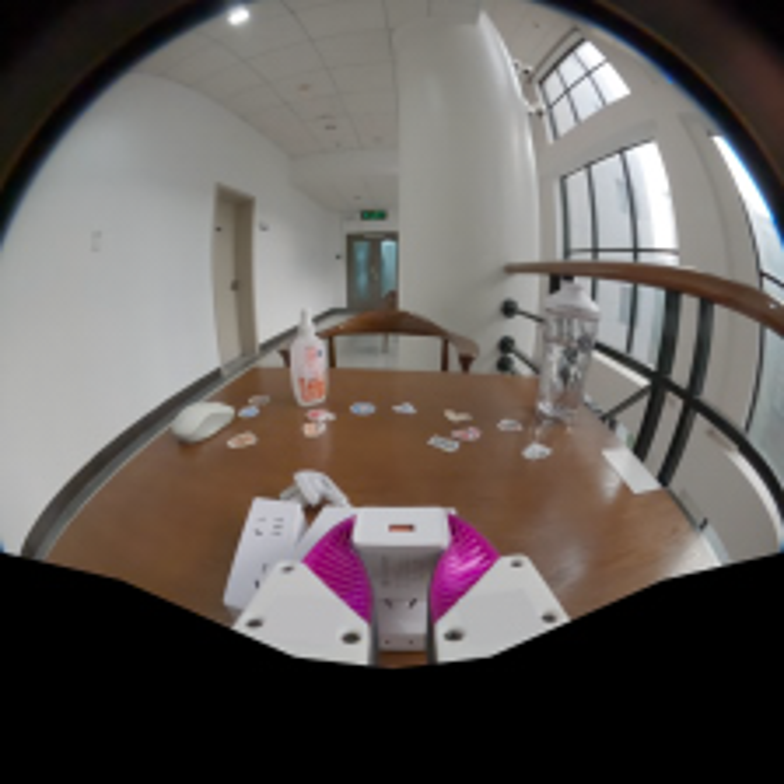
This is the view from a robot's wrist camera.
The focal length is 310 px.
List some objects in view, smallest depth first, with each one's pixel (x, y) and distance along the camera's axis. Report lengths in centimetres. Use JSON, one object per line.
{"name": "white power strip", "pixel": [271, 530], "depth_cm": 19.2}
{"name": "white paper card", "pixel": [621, 460], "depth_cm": 31.3}
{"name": "small sticker", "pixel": [533, 453], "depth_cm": 34.6}
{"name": "clear water bottle", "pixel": [572, 316], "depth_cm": 35.1}
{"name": "white computer mouse", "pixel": [201, 421], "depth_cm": 35.4}
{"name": "white plastic bottle", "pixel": [309, 372], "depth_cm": 44.9}
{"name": "brown wooden chair", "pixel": [393, 320], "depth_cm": 112.8}

